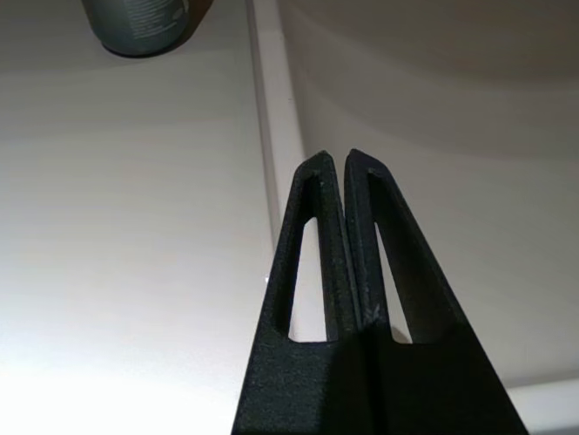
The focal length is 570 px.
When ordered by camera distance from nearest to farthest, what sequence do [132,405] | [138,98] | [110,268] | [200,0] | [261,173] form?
[132,405], [110,268], [261,173], [138,98], [200,0]

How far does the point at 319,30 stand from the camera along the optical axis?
434 millimetres

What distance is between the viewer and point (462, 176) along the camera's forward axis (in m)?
0.42

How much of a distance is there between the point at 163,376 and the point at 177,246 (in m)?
0.08

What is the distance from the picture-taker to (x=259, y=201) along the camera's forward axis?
0.34 m

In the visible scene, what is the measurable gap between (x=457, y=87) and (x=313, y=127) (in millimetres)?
190

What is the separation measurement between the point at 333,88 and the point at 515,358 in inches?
8.49

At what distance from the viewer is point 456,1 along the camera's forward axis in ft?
1.43

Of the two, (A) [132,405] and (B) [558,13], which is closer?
(A) [132,405]

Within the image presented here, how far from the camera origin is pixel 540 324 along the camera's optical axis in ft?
1.15

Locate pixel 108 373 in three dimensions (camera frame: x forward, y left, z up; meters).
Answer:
(0.282, 0.090, -0.077)

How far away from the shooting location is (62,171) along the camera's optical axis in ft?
1.20

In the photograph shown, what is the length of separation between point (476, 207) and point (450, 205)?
1.9 centimetres

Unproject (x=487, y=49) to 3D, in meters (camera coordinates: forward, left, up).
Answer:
(0.461, -0.162, 0.138)

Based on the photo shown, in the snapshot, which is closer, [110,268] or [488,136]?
[110,268]

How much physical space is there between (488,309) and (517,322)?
0.02 meters

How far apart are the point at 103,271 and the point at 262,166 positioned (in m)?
0.12

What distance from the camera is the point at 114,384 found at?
0.916 feet

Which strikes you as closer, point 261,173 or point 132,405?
point 132,405

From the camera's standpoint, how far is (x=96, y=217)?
0.34m

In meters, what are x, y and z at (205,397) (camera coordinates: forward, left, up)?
(0.272, 0.040, -0.085)

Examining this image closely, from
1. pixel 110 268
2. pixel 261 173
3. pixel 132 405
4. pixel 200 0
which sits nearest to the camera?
pixel 132 405

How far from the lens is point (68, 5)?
0.48m
